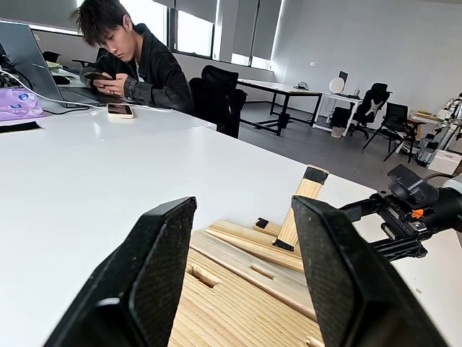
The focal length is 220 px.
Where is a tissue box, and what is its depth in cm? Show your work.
Pixel: (19, 104)
Edges: (22, 88), (22, 118)
Apparent size = 118 - 88 = 30 px
Physical size ~ 8.0 cm
Depth = focal length * physical size / apparent size = 220 * 8.0 / 30 = 58.7 cm
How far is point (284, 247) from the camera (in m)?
0.300
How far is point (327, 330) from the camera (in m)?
0.066
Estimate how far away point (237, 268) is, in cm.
25.7
